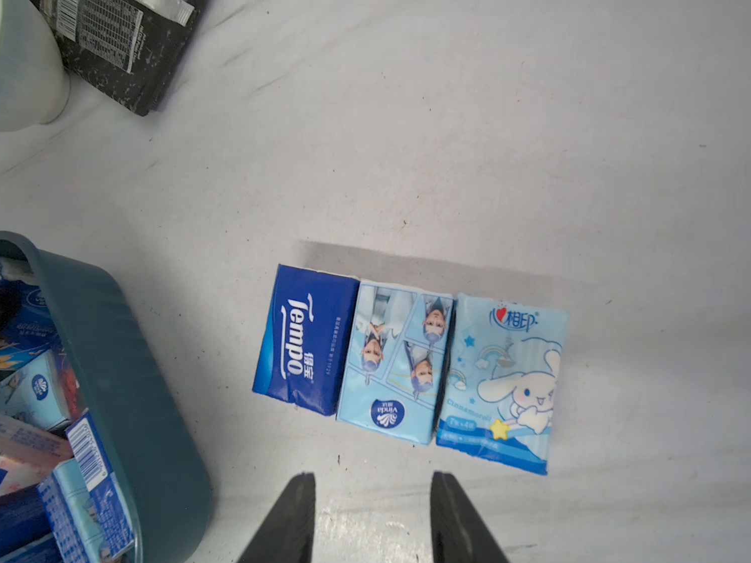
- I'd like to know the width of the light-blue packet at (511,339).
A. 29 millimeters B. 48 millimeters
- B
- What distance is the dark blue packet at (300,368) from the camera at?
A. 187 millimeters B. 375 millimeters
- A
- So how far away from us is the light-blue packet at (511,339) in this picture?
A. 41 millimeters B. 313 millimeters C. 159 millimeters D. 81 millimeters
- C
